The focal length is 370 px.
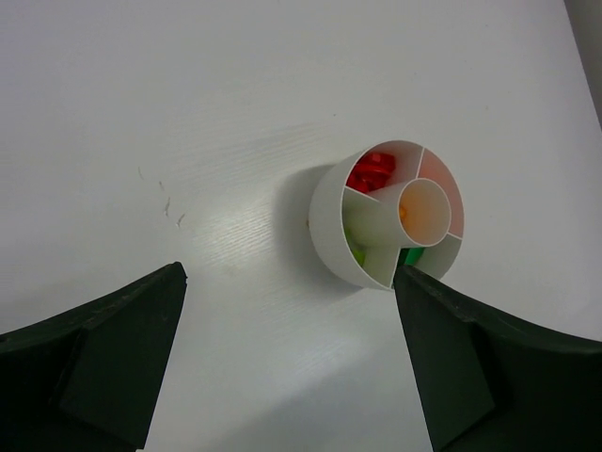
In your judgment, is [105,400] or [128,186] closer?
[105,400]

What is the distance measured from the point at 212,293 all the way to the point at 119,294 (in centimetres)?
26.5

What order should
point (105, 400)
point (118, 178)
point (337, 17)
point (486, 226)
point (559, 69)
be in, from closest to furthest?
point (105, 400) → point (118, 178) → point (337, 17) → point (486, 226) → point (559, 69)

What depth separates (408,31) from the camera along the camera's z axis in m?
0.496

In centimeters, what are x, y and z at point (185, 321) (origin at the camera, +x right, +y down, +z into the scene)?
(-11.5, 9.2, 35.4)

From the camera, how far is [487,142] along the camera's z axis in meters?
0.541

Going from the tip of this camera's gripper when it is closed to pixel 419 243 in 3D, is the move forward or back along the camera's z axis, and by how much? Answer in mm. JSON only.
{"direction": "forward", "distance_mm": 190}

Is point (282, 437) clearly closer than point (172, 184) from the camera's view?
No

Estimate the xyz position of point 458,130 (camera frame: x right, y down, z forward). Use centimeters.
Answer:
(21.8, -13.6, 51.9)

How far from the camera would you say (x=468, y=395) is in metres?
0.083

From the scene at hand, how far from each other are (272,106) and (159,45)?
0.415 feet

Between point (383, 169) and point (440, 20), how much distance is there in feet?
0.959

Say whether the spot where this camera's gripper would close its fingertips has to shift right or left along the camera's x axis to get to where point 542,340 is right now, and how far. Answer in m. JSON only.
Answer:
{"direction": "right", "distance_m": 0.052}

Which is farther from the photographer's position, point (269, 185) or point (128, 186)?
point (269, 185)

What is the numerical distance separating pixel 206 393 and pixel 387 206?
0.249 metres

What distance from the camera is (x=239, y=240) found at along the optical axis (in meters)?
0.381

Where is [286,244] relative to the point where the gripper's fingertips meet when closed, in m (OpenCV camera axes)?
(-0.013, 0.001, 0.253)

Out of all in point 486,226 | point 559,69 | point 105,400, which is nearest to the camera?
point 105,400

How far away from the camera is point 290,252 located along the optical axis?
40.3 cm

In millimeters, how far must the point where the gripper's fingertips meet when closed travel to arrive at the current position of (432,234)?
238

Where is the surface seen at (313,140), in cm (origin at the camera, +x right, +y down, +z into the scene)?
(1.1, -9.9, 42.5)

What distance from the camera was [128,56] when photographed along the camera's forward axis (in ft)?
1.154

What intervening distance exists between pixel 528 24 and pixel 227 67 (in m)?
0.525

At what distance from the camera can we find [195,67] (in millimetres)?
377

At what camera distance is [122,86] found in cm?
34.8

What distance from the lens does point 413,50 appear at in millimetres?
497

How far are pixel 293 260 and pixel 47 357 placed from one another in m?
0.335
